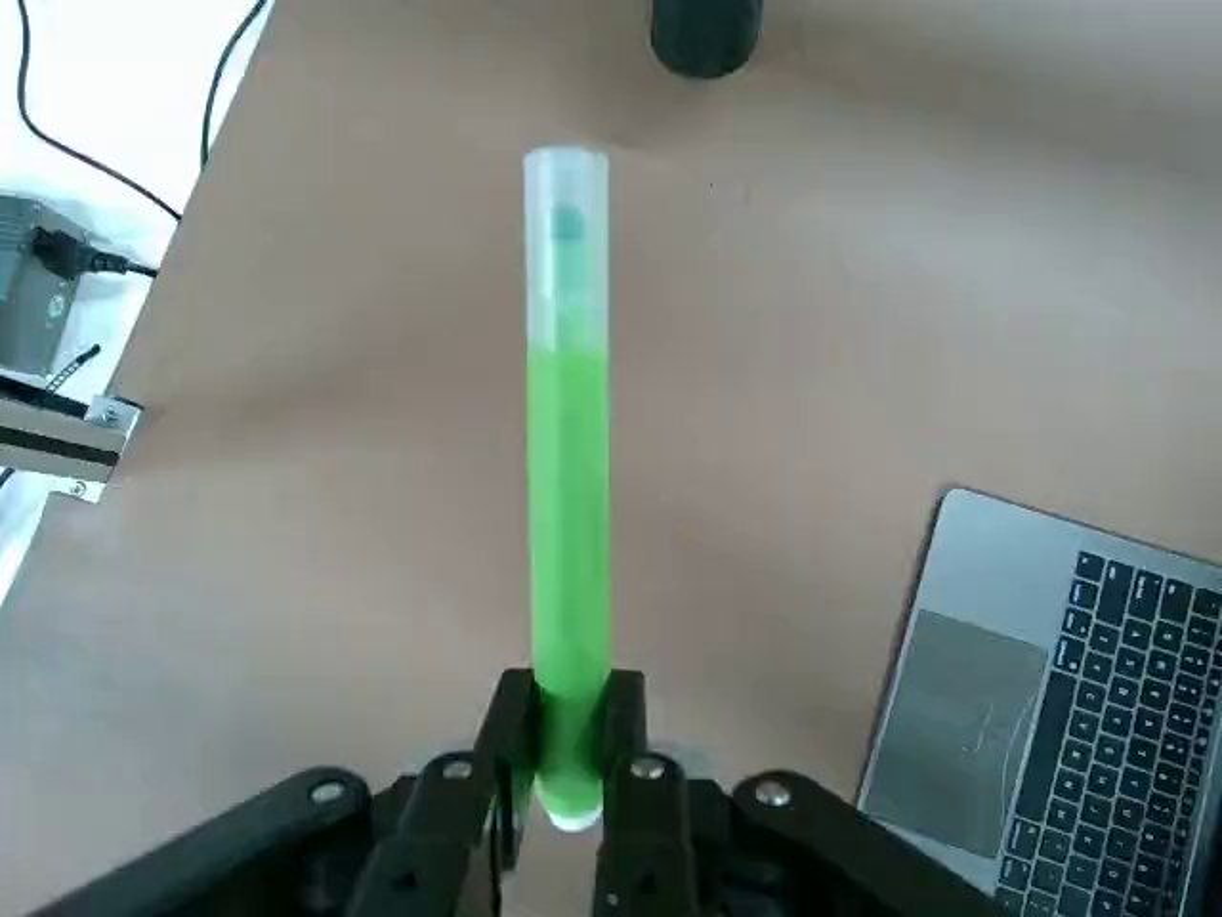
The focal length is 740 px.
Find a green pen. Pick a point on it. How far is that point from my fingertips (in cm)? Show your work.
Where the fingertips would meet: pixel (575, 709), depth ≈ 15.6 cm
Green pen: pixel (566, 176), depth ≈ 12.4 cm
Forward = object depth - fingertip depth = 12.4 - 15.6 = -3.2 cm
Right of the fingertips ≈ 0.0 cm
Down from the fingertips ≈ -10.0 cm
Straight-line distance = √(forward² + right² + down²) = √((-3.2)² + 0.0² + (-10.0)²) = 10.5 cm
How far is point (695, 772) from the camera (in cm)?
48.5
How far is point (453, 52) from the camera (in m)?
0.576
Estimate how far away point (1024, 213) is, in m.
0.521
